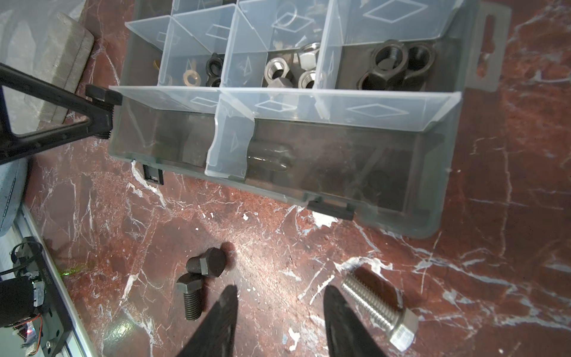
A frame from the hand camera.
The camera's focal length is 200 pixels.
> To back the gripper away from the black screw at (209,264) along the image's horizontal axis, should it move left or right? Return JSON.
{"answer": "right"}
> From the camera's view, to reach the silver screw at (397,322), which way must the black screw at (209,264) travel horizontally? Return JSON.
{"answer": "right"}
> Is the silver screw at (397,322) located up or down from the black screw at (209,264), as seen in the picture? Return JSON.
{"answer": "down"}
